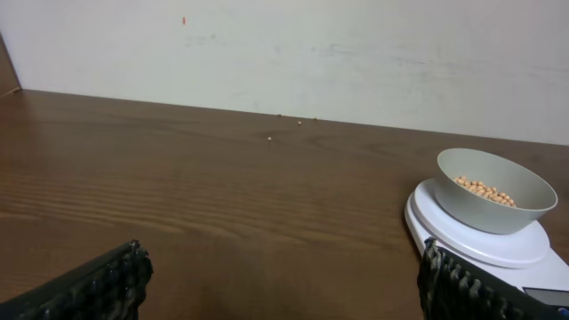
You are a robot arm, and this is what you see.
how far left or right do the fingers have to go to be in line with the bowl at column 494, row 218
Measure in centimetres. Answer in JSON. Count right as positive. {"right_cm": 21.0}
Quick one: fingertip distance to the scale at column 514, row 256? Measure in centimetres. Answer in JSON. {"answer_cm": 30.3}
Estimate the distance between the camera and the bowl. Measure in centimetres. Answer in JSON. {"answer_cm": 28.7}
